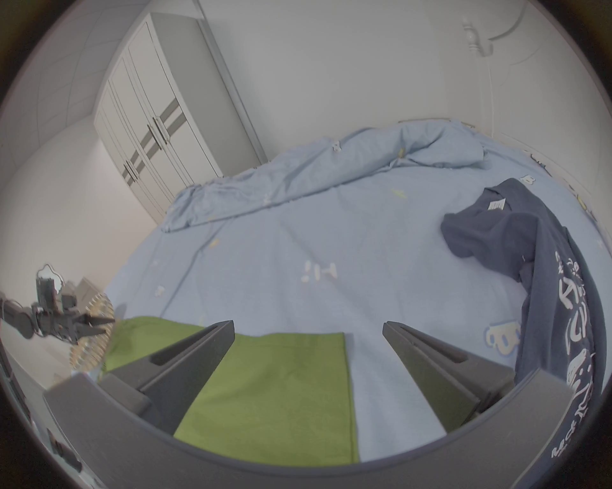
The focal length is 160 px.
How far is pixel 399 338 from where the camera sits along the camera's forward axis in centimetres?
7.2

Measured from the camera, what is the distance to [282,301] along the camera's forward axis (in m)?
0.20

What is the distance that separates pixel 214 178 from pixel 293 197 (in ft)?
3.20

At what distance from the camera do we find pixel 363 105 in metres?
0.92

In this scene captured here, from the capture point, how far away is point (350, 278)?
19.3 cm

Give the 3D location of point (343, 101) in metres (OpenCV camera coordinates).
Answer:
(0.275, -1.026, 0.932)

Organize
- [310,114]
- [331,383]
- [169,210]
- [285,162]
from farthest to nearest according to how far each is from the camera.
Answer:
[310,114] > [169,210] > [285,162] > [331,383]

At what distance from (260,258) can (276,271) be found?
0.168 feet

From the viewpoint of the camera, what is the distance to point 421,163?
340mm

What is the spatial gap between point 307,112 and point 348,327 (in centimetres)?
140.9

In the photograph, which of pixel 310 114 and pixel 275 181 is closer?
pixel 275 181

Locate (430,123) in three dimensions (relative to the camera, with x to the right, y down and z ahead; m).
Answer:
(0.350, -0.341, 0.324)

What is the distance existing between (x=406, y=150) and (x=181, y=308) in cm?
62.4

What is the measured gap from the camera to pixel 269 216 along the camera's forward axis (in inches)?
15.21

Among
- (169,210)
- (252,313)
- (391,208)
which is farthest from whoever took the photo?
(169,210)

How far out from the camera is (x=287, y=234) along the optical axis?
0.30m

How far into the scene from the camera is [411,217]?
0.758 feet

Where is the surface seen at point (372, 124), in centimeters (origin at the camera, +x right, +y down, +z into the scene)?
(49.2, -88.5, 99.0)

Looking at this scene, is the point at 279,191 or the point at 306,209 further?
the point at 279,191

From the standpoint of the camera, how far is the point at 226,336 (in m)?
0.08

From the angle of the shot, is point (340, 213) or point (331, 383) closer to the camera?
point (331, 383)

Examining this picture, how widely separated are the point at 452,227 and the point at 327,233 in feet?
0.60

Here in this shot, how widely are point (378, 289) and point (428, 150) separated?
405 mm
